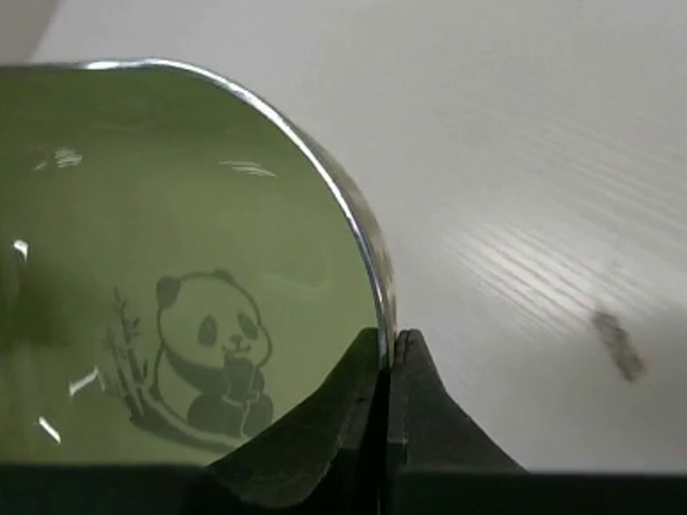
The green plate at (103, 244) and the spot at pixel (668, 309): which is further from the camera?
The spot at pixel (668, 309) is further.
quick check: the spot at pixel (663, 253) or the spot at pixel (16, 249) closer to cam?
It's the spot at pixel (16, 249).
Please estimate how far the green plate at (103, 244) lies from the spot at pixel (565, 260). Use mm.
Around 190 millimeters.
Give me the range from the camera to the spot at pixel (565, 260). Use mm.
It's about 293 millimeters away.
